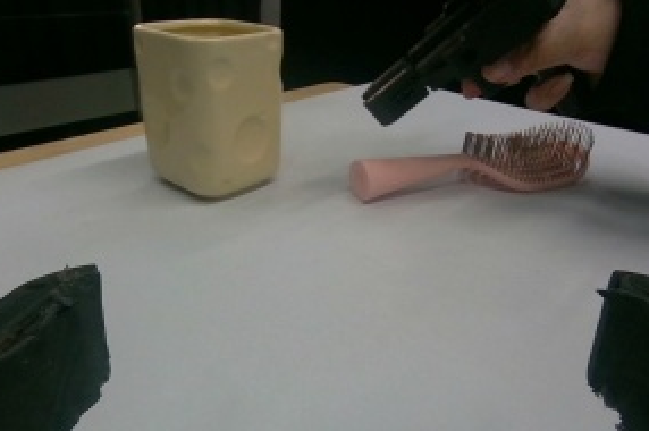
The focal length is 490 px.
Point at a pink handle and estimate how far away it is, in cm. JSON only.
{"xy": [380, 175], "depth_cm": 35.5}
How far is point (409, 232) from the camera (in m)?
0.330
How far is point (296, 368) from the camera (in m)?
0.220
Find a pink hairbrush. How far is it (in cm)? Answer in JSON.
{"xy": [529, 159], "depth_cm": 40.9}
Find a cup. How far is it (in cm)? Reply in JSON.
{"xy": [209, 57], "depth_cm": 30.0}
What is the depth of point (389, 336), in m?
0.240
